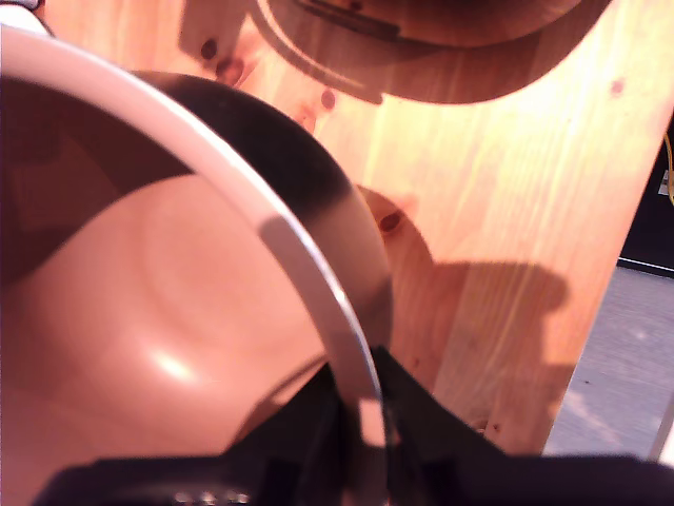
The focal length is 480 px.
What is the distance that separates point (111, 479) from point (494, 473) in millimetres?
45

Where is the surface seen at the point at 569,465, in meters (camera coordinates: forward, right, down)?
(0.055, 0.026, 0.025)

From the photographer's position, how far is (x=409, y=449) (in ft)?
0.27

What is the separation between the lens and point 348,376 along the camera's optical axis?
99mm

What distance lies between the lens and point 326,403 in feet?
0.32

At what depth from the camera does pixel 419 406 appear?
0.311 feet

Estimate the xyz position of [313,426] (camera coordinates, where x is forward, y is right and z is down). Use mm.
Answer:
(89, -5, 33)

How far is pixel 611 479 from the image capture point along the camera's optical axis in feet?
0.17

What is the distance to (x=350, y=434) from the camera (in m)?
0.10

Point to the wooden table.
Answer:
(506, 210)

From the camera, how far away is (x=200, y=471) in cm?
5.7

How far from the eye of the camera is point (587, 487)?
0.05 metres
